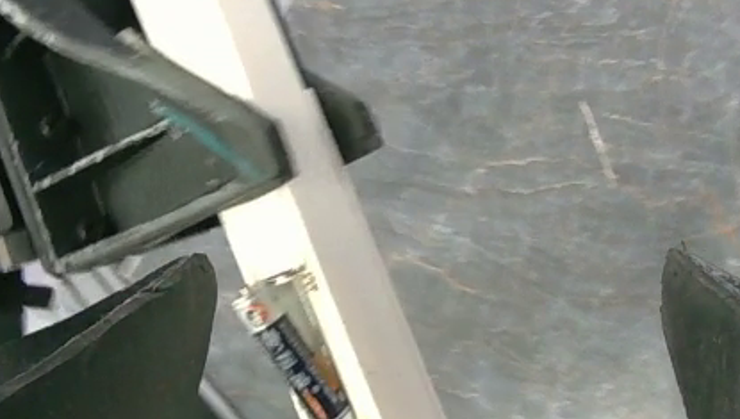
Tell me the distance from the viewpoint to point column 427, row 45. In mm, please. Digits only.
627
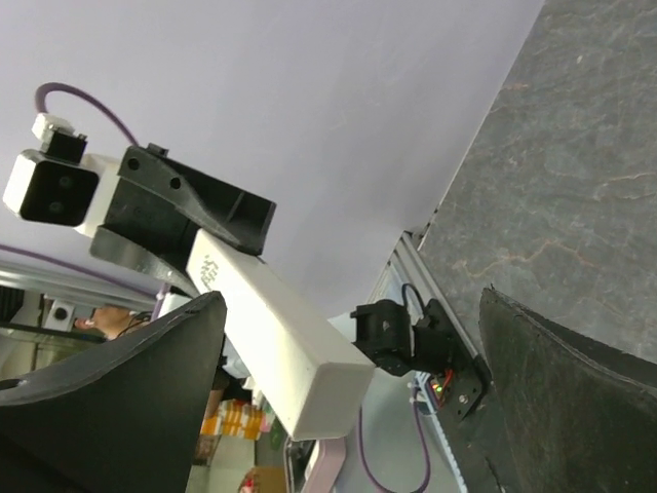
Tell me the distance from the viewpoint to point column 570, row 407. In mm, please. Digits only.
83
